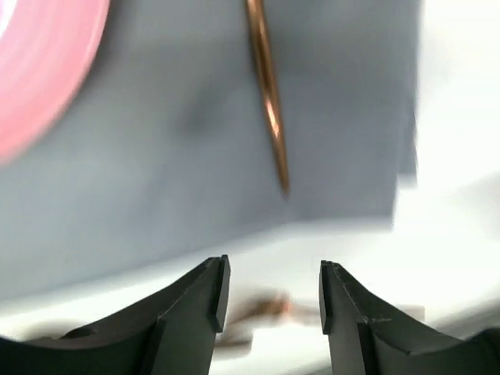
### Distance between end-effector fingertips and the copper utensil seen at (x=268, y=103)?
Approximately 0.085 meters.

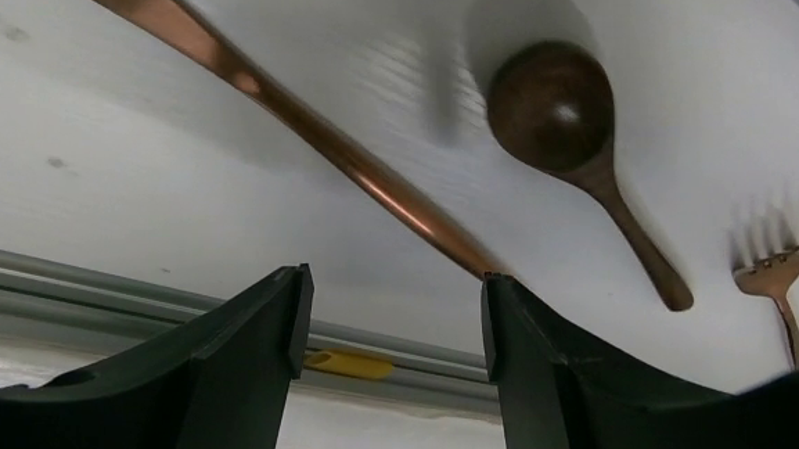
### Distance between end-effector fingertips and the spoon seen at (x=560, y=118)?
Approximately 0.062 meters.

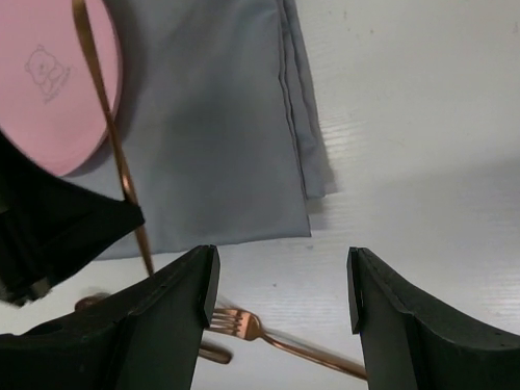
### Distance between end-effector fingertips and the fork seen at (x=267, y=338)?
Approximately 0.226 meters.

